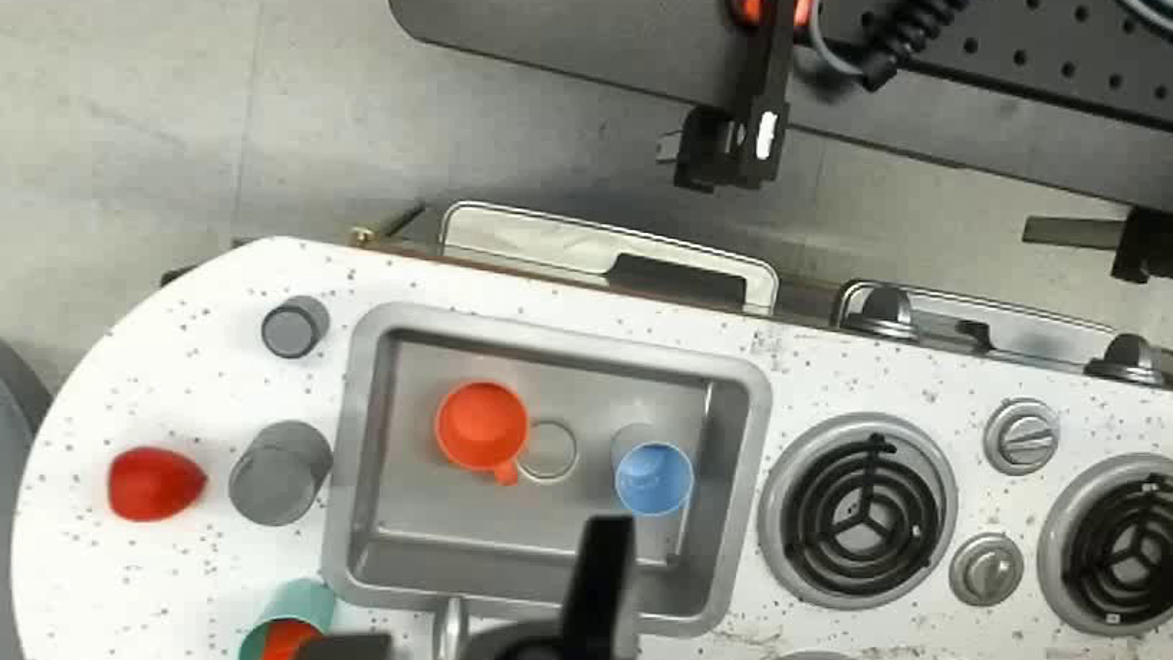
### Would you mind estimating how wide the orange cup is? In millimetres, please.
56

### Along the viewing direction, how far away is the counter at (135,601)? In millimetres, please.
612

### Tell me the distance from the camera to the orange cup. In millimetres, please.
643

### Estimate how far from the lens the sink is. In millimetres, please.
677

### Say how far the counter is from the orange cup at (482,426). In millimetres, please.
220

